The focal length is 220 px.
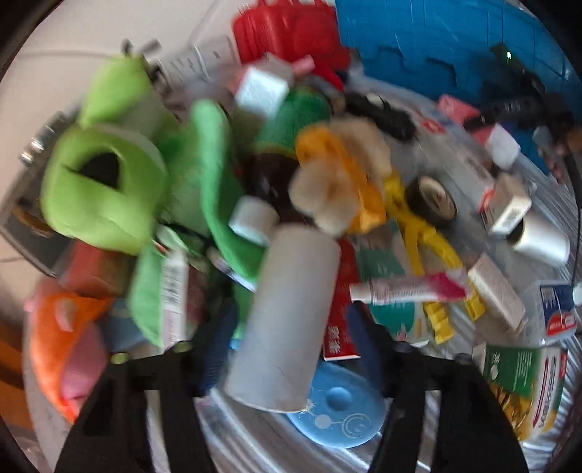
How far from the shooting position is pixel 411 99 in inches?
13.30

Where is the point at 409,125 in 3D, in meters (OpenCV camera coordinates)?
(0.165, -0.166, 0.243)

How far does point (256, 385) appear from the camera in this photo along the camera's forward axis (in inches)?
3.48

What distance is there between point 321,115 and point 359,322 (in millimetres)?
152

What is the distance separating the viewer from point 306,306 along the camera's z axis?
114mm

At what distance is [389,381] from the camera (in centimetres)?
6.1

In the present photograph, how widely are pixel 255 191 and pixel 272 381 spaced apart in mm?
107

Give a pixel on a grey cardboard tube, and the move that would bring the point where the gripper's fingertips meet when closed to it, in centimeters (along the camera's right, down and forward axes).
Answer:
(287, 320), offset (-0.1, 0.2, -2.4)

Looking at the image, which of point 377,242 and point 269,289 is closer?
point 269,289

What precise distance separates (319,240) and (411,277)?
6.7 centimetres

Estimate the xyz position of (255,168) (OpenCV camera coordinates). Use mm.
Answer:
(-22, -49, 135)

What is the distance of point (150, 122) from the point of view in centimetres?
16.3

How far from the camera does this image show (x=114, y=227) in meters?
0.128

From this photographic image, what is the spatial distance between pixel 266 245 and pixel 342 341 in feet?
0.246

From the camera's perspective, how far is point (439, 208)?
167 mm

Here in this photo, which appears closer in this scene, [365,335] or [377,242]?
[365,335]

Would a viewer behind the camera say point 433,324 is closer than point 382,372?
No

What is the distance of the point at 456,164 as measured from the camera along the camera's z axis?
0.615 feet
